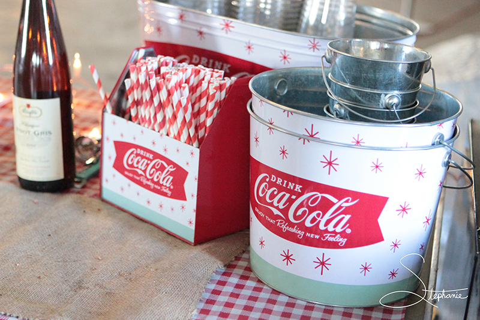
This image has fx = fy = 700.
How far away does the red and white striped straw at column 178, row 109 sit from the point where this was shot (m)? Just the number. 0.870
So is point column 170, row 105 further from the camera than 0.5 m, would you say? Yep
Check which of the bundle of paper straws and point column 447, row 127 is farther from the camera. bundle of paper straws
